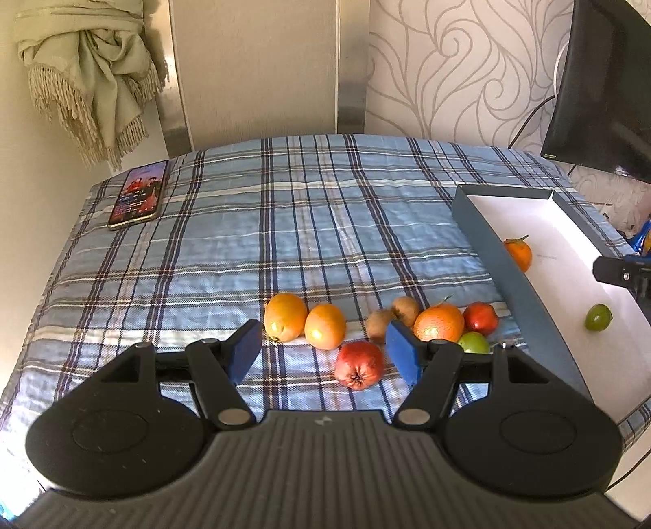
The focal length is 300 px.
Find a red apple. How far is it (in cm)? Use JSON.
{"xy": [360, 360], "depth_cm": 18.2}
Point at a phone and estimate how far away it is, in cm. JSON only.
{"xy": [138, 199], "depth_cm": 36.0}
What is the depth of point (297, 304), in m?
0.221
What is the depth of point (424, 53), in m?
0.482
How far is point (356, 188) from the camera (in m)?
0.380
